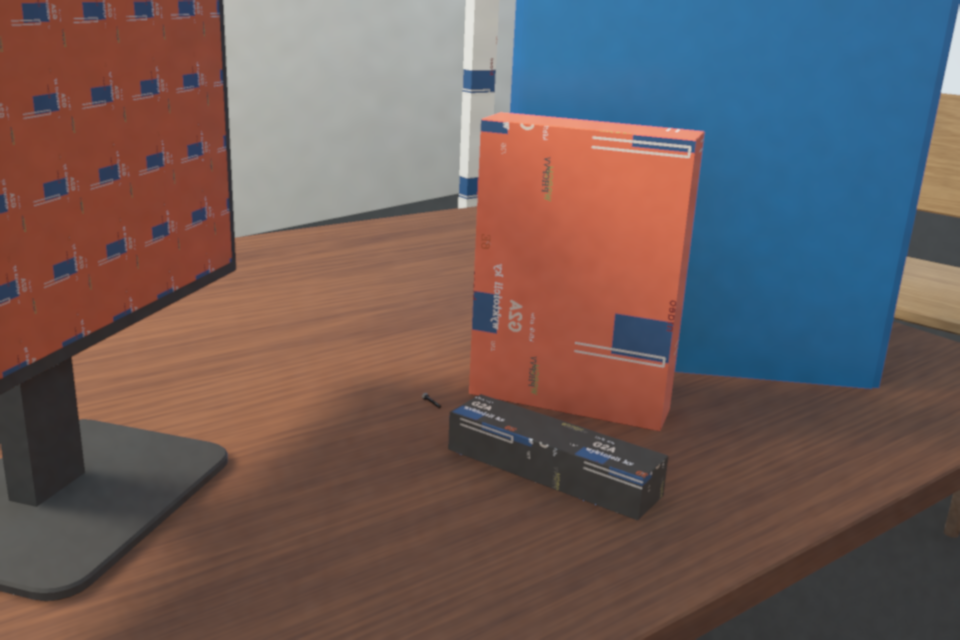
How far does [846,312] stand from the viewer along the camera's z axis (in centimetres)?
97.4

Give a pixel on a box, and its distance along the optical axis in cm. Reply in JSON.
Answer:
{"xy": [581, 264], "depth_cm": 85.5}

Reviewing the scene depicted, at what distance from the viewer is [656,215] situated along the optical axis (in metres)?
0.82

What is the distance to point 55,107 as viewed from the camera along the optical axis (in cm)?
64.2

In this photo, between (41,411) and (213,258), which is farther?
(213,258)

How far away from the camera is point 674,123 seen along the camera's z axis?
929 mm

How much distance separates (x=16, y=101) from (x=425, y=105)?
3.97m

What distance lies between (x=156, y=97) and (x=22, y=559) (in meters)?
0.37

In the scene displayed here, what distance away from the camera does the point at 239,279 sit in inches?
49.39

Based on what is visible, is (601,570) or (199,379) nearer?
(601,570)

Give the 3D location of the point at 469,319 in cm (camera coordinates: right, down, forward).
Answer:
(-1.3, -0.1, 114.7)

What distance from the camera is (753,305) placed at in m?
0.98

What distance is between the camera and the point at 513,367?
913mm

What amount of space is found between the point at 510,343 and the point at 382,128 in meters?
3.55

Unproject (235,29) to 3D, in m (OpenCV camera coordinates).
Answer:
(-0.946, -1.124, 3.589)

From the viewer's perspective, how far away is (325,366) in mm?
990

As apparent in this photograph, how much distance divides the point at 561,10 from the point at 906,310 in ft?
4.21

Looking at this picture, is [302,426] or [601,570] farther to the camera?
[302,426]
